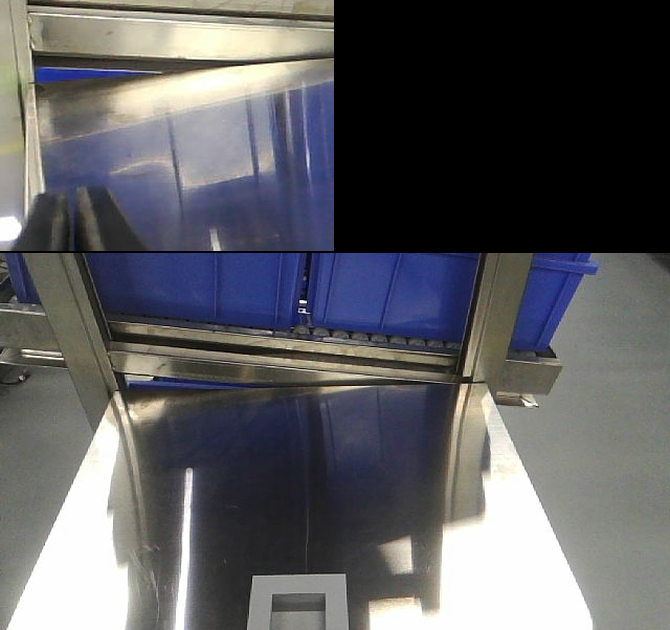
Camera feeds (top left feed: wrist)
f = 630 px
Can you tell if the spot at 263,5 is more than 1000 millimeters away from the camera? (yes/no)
no

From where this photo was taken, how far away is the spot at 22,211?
about 676 millimeters

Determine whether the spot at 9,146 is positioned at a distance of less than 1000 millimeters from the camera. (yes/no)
yes

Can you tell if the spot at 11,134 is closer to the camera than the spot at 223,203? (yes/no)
no

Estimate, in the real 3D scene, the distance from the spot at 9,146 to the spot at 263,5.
about 305 millimeters

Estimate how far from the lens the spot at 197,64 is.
about 654 millimeters

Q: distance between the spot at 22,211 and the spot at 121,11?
about 241 millimeters

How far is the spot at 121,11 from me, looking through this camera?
about 630 millimeters

